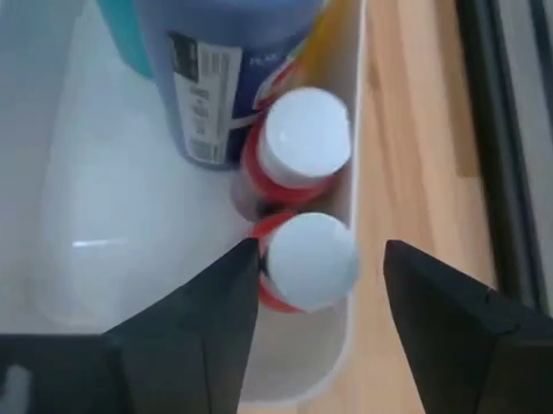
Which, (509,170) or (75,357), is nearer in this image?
(75,357)

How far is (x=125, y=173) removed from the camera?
0.199 meters

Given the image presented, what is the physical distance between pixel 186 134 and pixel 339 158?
0.072 m

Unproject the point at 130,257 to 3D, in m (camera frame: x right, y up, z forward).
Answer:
(-0.073, -0.026, 0.193)

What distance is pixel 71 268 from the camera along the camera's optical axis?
0.188 m

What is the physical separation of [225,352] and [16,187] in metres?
0.151

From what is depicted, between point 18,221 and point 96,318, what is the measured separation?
0.057 meters

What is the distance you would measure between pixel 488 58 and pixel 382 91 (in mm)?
72

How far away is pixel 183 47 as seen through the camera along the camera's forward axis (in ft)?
0.318

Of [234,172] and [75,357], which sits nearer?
[75,357]

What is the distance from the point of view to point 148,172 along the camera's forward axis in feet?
0.658

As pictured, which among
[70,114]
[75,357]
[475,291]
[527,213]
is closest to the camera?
[75,357]

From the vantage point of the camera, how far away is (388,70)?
237 millimetres

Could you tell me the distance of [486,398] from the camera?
0.194ft

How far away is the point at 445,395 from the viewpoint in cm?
7.2

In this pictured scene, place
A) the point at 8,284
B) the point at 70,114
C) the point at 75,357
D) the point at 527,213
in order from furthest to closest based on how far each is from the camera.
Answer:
1. the point at 527,213
2. the point at 70,114
3. the point at 8,284
4. the point at 75,357

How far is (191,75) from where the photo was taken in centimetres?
10.9

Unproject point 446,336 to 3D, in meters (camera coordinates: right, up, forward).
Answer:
(0.033, -0.025, 0.071)

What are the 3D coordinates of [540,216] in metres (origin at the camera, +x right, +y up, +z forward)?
(0.161, -0.006, 0.221)

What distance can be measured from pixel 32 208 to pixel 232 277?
0.505 feet

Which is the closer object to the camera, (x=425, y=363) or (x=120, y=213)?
(x=425, y=363)

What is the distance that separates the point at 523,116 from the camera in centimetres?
22.9

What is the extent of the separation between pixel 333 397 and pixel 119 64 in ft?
0.703
